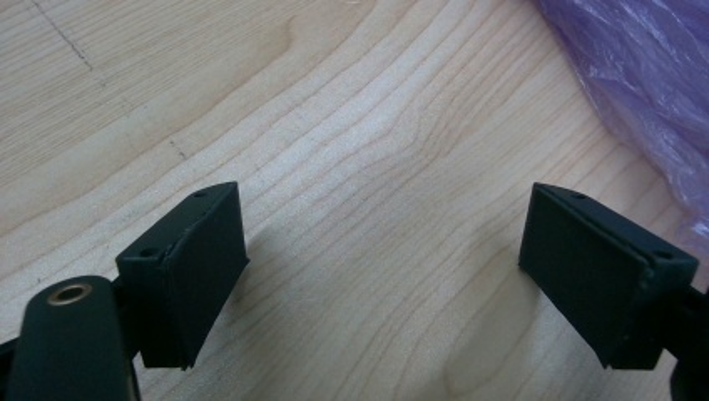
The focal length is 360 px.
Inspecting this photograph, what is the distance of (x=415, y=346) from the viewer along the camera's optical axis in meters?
0.092

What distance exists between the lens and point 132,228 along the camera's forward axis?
0.106m

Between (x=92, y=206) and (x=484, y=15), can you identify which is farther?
(x=484, y=15)

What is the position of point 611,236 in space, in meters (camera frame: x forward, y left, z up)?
(0.066, -0.047, -0.006)

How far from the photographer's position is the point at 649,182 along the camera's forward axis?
113 millimetres

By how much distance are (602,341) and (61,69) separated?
18.6cm

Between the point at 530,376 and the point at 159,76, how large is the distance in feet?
0.501

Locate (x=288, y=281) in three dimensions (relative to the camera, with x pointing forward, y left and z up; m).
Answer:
(0.099, 0.018, -0.022)

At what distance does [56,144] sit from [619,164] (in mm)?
184

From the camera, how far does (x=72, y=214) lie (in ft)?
0.354

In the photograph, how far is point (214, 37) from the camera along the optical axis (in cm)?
14.2

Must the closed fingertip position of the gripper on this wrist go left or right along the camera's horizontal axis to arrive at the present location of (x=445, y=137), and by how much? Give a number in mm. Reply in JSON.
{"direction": "right", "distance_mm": 21}

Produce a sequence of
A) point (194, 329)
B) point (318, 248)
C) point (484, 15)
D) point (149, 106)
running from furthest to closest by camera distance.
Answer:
point (484, 15)
point (149, 106)
point (318, 248)
point (194, 329)

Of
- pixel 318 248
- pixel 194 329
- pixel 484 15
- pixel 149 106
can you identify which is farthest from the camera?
pixel 484 15

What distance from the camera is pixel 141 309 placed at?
0.061 meters

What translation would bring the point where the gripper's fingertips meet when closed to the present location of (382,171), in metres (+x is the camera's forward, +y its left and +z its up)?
(0.001, 0.001, 0.017)

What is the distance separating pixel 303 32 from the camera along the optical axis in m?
0.143

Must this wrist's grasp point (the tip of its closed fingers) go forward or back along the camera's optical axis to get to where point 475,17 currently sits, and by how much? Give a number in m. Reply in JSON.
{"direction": "forward", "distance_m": 0.033}

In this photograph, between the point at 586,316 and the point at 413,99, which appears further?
the point at 413,99

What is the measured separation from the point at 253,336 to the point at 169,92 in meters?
0.091

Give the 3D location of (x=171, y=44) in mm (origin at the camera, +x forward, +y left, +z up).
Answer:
(140, 71, 61)

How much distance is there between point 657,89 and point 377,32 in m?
0.102

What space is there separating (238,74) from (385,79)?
0.177 feet

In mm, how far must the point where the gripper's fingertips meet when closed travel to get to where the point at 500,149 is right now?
45

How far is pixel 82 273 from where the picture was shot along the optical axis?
100 millimetres

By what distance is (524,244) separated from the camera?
0.099 meters

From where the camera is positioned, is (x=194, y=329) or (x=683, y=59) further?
(x=683, y=59)
